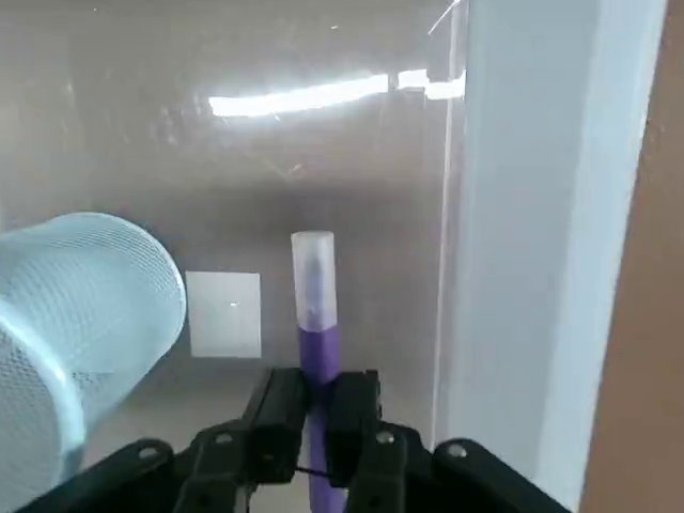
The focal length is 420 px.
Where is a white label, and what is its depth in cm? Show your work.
Position in the image: (222, 312)
Edges: (188, 315), (260, 315)
Apparent span = 260 - 188 = 72 px
Physical span ≈ 3.5 cm
Distance = focal length × physical span / apparent span = 420 × 3.5 / 72 = 20.4 cm
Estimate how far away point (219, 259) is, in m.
0.197
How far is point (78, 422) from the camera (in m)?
0.107
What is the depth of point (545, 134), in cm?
19.1
